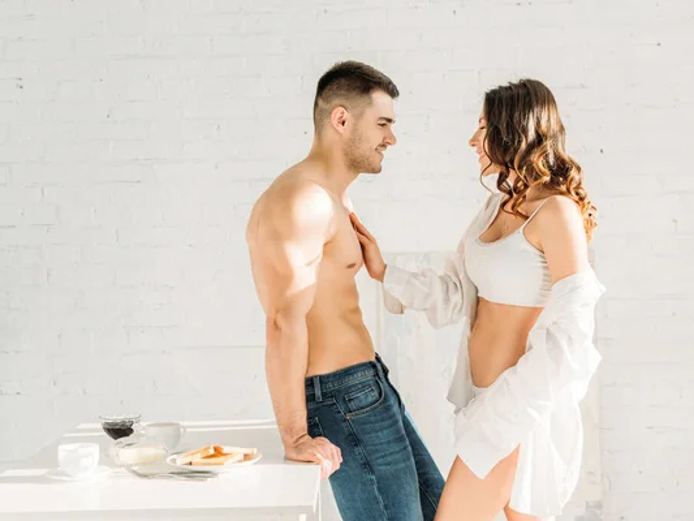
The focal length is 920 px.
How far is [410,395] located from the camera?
3741 millimetres

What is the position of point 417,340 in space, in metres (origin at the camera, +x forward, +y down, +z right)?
(3.77, 0.33, 0.29)

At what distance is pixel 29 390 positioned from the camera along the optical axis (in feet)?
12.8

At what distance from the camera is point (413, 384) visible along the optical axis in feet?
12.3

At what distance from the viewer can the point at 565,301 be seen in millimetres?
2262

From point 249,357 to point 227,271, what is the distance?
375mm

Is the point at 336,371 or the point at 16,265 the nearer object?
the point at 336,371

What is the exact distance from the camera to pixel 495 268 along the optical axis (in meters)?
2.43

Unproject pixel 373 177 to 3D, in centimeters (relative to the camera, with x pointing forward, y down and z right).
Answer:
(381, -34, 11)

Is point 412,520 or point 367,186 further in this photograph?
point 367,186

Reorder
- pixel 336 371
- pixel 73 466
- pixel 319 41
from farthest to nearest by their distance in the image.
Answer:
pixel 319 41 → pixel 336 371 → pixel 73 466

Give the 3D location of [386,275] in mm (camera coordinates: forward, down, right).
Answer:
(2825, 46, 120)

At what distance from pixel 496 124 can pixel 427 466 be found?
3.18 ft

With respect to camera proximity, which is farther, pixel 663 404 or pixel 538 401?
pixel 663 404

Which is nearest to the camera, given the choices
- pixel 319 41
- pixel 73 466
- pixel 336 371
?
pixel 73 466

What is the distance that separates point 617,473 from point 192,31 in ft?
8.41

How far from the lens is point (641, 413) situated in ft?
12.6

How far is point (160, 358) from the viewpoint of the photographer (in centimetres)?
387

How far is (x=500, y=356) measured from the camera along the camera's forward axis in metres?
2.44

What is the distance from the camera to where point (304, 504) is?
5.75 ft

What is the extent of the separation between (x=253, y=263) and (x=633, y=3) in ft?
7.41

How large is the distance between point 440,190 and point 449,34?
2.11ft

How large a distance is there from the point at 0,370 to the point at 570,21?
280 cm
